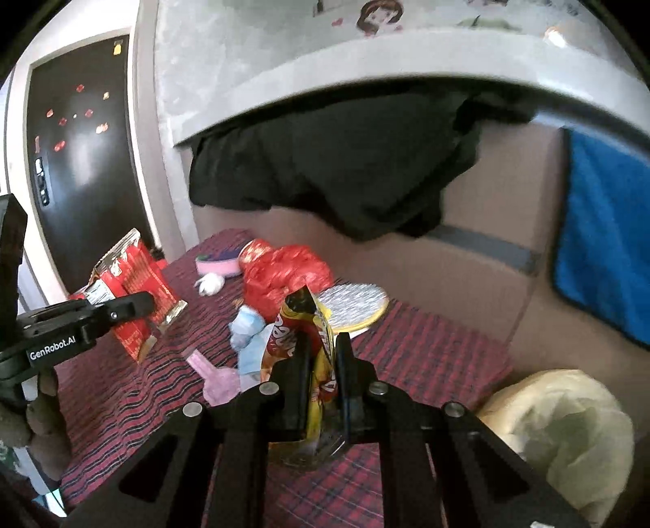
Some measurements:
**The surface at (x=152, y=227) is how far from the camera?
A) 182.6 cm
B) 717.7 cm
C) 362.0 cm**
A

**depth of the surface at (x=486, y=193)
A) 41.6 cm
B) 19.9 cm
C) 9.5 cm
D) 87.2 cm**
B

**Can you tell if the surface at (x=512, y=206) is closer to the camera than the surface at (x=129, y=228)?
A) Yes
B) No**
A

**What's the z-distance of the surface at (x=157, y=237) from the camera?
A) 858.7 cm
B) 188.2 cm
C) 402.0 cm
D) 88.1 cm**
B

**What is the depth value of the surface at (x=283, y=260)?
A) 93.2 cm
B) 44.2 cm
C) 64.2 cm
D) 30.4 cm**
D

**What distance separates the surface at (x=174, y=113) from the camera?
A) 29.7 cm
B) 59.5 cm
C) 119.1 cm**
B

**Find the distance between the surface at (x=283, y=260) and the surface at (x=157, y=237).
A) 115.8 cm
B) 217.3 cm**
B

